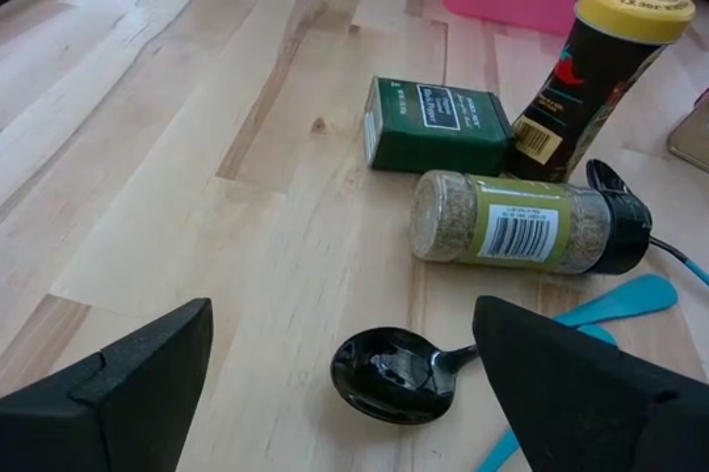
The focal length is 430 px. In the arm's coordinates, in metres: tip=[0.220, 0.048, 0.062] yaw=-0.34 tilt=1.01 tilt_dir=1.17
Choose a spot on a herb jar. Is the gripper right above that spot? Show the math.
Herb jar: pixel (512, 227)
Spot straight below the gripper: (313, 407)
Error right in the picture ≈ 0.089 m
Error up in the picture ≈ 0.071 m
Picture right, in the arm's axes = (cos(yaw), sin(yaw)) = (cos(-0.34), sin(-0.34)) = (0.943, -0.333)
Picture up, in the arm's axes = (-sin(yaw), cos(yaw)) = (0.333, 0.943)
Move = error right × picture right + error up × picture up = 0.089 × (0.943, -0.333) + 0.071 × (0.333, 0.943) = (0.108, 0.037) m
New position = tip + move = (0.220, 0.048) + (0.108, 0.037) = (0.328, 0.085) m
Length of the move = √(0.108² + 0.037²) = 0.114 m
Lined up (within 0.02 m)? 0.114 ≥ 0.02, so no
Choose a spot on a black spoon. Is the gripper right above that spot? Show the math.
Black spoon: pixel (394, 378)
Spot straight below the gripper: (313, 407)
Error right in the picture ≈ 0.027 m
Error up in the picture ≈ 0.003 m
Picture right, in the arm's axes = (cos(yaw), sin(yaw)) = (cos(-0.34), sin(-0.34)) = (0.943, -0.333)
Picture up, in the arm's axes = (-sin(yaw), cos(yaw)) = (0.333, 0.943)
Move = error right × picture right + error up × picture up = 0.027 × (0.943, -0.333) + 0.003 × (0.333, 0.943) = (0.026, -0.006) m
New position = tip + move = (0.220, 0.048) + (0.026, -0.006) = (0.246, 0.042) m
Length of the move = √(0.026² + (-0.006)²) = 0.027 m
Lined up (within 0.02 m)? 0.027 ≥ 0.02, so no
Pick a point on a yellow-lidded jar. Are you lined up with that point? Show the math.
Yellow-lidded jar: pixel (598, 79)
Spot straight below the gripper: (313, 407)
Error right in the picture ≈ 0.137 m
Error up in the picture ≈ 0.138 m
Picture right, in the arm's axes = (cos(yaw), sin(yaw)) = (cos(-0.34), sin(-0.34)) = (0.943, -0.333)
Picture up, in the arm's axes = (-sin(yaw), cos(yaw)) = (0.333, 0.943)
Move = error right × picture right + error up × picture up = 0.137 × (0.943, -0.333) + 0.138 × (0.333, 0.943) = (0.175, 0.085) m
New position = tip + move = (0.220, 0.048) + (0.175, 0.085) = (0.395, 0.133) m
Length of the move = √(0.175² + 0.085²) = 0.195 m
Lined up (within 0.02 m)? 0.195 ≥ 0.02, so no
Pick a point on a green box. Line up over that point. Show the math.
Green box: pixel (433, 121)
Spot straight below the gripper: (313, 407)
Error right in the picture ≈ 0.070 m
Error up in the picture ≈ 0.154 m
Picture right, in the arm's axes = (cos(yaw), sin(yaw)) = (cos(-0.34), sin(-0.34)) = (0.943, -0.333)
Picture up, in the arm's axes = (-sin(yaw), cos(yaw)) = (0.333, 0.943)
Move = error right × picture right + error up × picture up = 0.070 × (0.943, -0.333) + 0.154 × (0.333, 0.943) = (0.117, 0.122) m
New position = tip + move = (0.220, 0.048) + (0.117, 0.122) = (0.337, 0.170) m
Length of the move = √(0.117² + 0.122²) = 0.169 m
Lined up already (within 0.02 m)? 0.169 ≥ 0.02, so no
